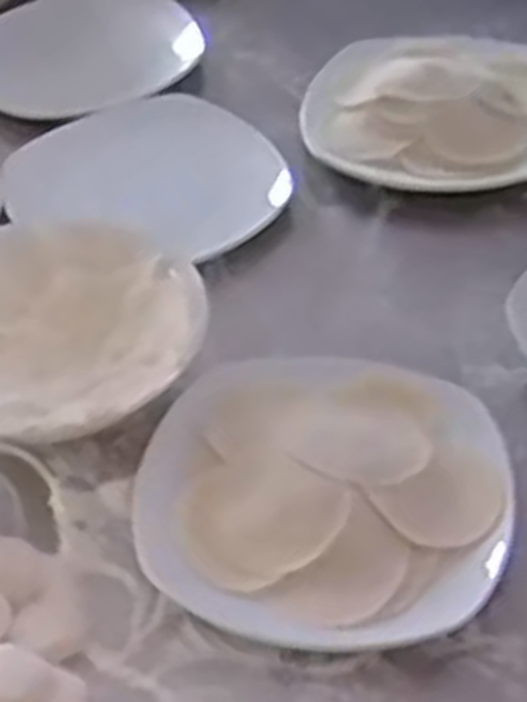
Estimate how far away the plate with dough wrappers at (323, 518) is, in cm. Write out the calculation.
Opposite edges: (132, 506), (514, 506)
True span ≈ 19.5 cm
Apparent span = 514 − 132 = 382 px
Focal length ≈ 1170 px
Depth = focal length × true span / apparent span = 1170 × 19.5 / 382 = 59.7 cm
